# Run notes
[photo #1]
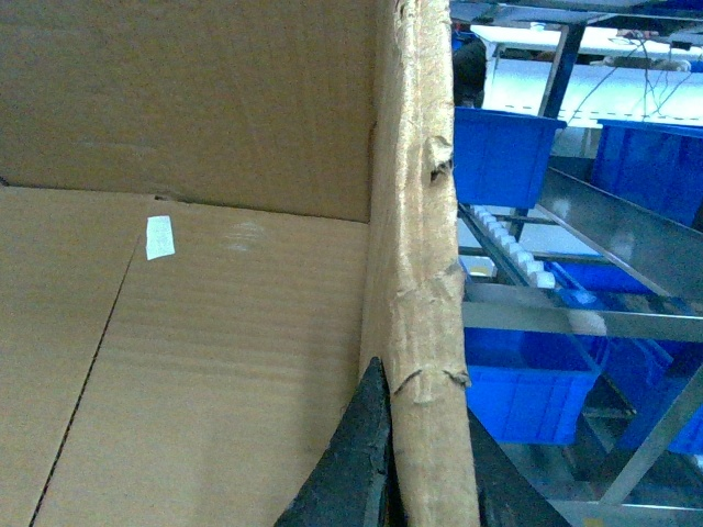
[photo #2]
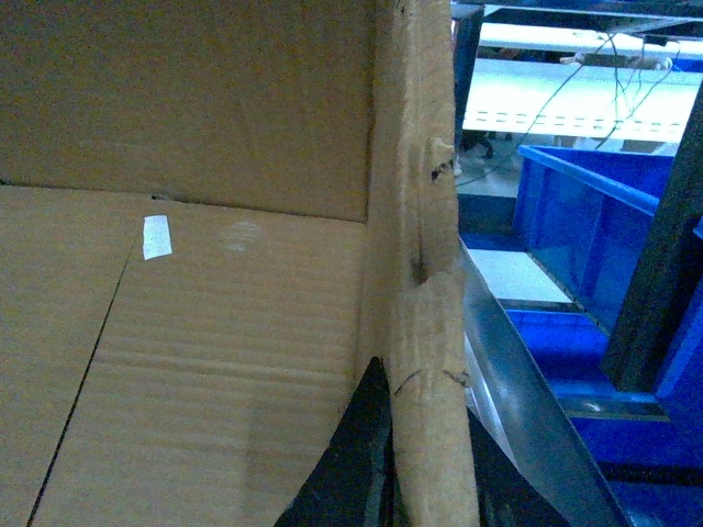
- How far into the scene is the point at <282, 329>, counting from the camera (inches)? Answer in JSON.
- {"value_in": 10.0}
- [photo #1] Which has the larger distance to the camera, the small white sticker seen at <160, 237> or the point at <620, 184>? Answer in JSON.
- {"value": "point at <620, 184>"}
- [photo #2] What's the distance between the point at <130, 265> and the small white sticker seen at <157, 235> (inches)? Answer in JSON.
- {"value_in": 1.0}
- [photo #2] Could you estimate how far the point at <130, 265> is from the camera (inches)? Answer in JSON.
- {"value_in": 10.6}
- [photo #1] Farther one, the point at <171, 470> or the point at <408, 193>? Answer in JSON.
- {"value": "point at <171, 470>"}
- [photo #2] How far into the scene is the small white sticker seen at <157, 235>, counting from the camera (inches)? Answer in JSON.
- {"value_in": 11.0}
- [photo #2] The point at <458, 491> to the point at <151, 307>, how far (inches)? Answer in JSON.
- {"value_in": 9.3}
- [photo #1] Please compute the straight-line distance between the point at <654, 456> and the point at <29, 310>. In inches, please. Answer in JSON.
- {"value_in": 32.1}
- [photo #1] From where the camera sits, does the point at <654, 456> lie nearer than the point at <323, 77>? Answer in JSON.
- {"value": false}
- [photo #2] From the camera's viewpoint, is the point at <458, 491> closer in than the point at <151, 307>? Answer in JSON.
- {"value": true}
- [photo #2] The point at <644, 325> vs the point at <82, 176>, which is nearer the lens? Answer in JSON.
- {"value": "point at <82, 176>"}
